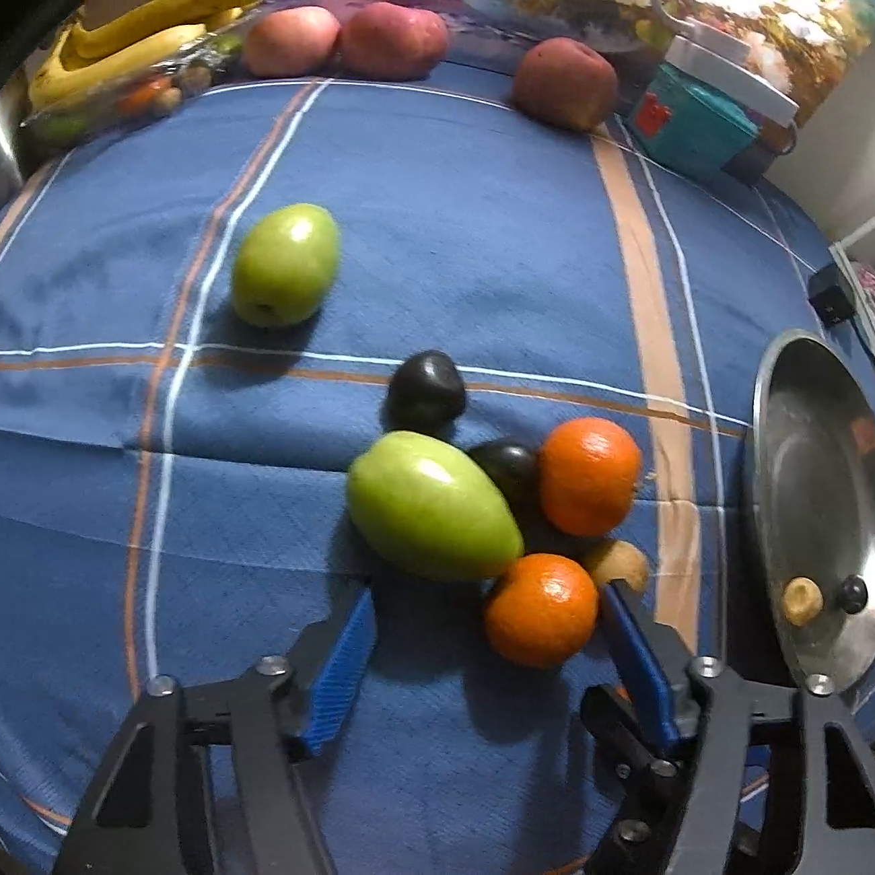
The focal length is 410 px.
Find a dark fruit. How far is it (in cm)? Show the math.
Pixel: (428, 396)
Edge pixels: (388, 385), (466, 398)
Size in pixels = sqrt((466 - 388)**2 + (398 - 385)**2) = 79 px
Physical size ~ 2.6 cm
Depth = focal length * physical size / size in pixels = 410 * 2.6 / 79 = 13.5 cm
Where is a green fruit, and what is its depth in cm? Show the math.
Pixel: (424, 505)
Edge pixels: (370, 447), (489, 576)
Size in pixels = sqrt((489 - 370)**2 + (576 - 447)**2) = 176 px
Physical size ~ 4.8 cm
Depth = focal length * physical size / size in pixels = 410 * 4.8 / 176 = 11.2 cm
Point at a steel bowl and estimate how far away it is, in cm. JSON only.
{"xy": [820, 497], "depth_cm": 21.4}
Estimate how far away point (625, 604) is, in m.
0.102
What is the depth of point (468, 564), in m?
0.111
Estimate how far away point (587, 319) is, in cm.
17.3
